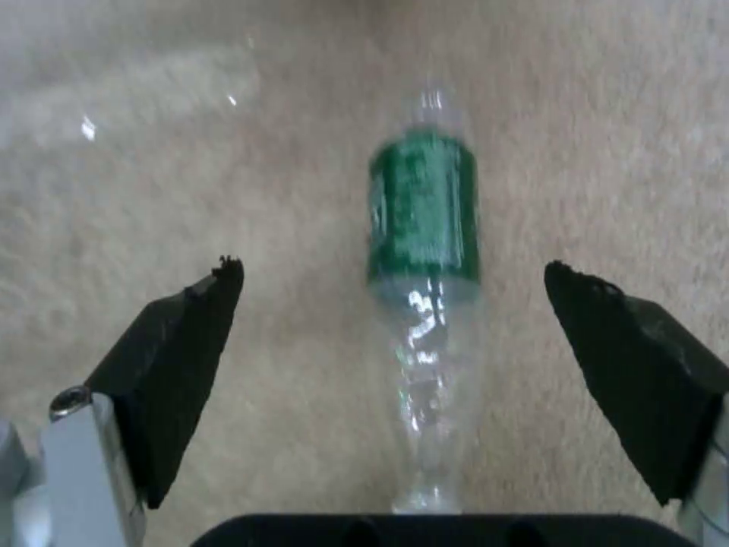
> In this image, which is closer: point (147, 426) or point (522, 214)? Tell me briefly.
Point (147, 426) is closest.
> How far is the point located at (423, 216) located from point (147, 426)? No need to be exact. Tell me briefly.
About 127 millimetres.
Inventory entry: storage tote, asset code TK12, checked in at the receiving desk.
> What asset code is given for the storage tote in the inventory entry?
The storage tote's asset code is TK12.
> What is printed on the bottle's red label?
The label on the bottle is green, not red, and its print is too blurry to read.
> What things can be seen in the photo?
A clear plastic bottle with a label, two black gripper fingers and a beige speckled surface are in view.
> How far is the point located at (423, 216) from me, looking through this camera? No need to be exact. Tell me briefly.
170 millimetres, roughly.
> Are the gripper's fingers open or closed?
The gripper's fingers are open, with a wide gap between them.
